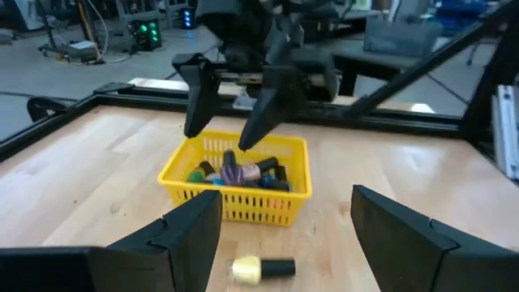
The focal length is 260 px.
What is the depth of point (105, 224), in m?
0.28
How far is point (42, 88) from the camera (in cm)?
271.2
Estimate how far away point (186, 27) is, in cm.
526.4
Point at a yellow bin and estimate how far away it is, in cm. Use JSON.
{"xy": [253, 205], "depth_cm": 26.5}
